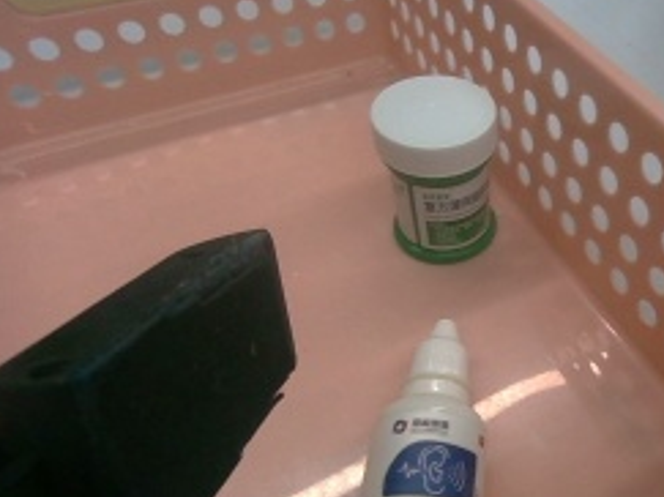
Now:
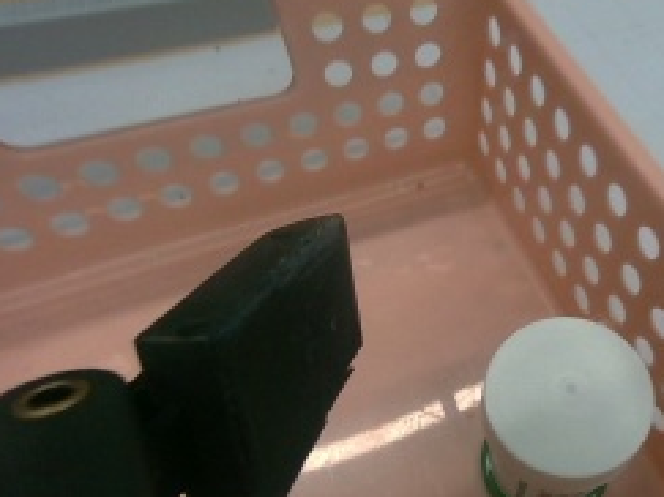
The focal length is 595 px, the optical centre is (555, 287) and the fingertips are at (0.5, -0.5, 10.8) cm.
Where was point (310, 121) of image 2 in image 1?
[253, 7]
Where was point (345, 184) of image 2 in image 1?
[287, 69]
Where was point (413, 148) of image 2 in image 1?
[340, 40]
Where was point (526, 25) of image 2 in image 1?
out of view
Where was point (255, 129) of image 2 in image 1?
[210, 11]
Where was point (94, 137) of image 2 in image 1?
[84, 8]
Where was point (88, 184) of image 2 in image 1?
[81, 50]
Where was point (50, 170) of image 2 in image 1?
[50, 33]
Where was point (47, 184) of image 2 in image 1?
[48, 46]
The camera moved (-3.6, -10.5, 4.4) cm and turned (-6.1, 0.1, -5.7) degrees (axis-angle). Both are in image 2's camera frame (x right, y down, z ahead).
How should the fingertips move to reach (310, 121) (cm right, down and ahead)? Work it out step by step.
In image 1: (253, 7)
Lens distortion: small
With the camera's turn undone = (253, 7) rotated by (6.1, -0.1, 5.7) degrees = (267, -106)
Shift in y = -106 - 121 = -227 px
Pixels from centre = -106 - 287 = -393 px
Depth = (focal length * move down - pixels from centre * move ahead) / shift = (595 * (-10.5) - (-393) * 4.4) / (-227) = (-6247.5 - (-1729.2)) / (-227) = -4518.3 / (-227) = 19.9 cm
Right of the camera = (x - centre x) * depth / focal length = (310 - 555) * 19.9 / 595 = -8.2 cm
Down from the camera = (y - centre y) * depth / focal length = (121 - 287) * 19.9 / 595 = -5.6 cm
From the fingertips = (right, down, depth) - fingertips = (-8.2, -5.6, 19.9) - (0.5, -0.5, 10.8) = (-8.7, -5.1, 9.1) cm
Between the fingers? no
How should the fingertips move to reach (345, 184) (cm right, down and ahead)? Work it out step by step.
In image 1: (287, 69)
Lens distortion: small
With the camera's turn undone = (287, 69) rotated by (6.1, -0.1, 5.7) degrees = (300, -34)
Shift in y = -34 - 184 = -218 px
Pixels from centre = -34 - 287 = -321 px
Depth = (focal length * move down - pixels from centre * move ahead) / shift = (595 * (-10.5) - (-321) * 4.4) / (-218) = (-6247.5 - (-1412.4)) / (-218) = -4835.1 / (-218) = 22.2 cm
Right of the camera = (x - centre x) * depth / focal length = (345 - 555) * 22.2 / 595 = -7.8 cm
Down from the camera = (y - centre y) * depth / focal length = (184 - 287) * 22.2 / 595 = -3.8 cm
From the fingertips = (right, down, depth) - fingertips = (-7.8, -3.8, 22.2) - (0.5, -0.5, 10.8) = (-8.3, -3.3, 11.4) cm
Between the fingers? no
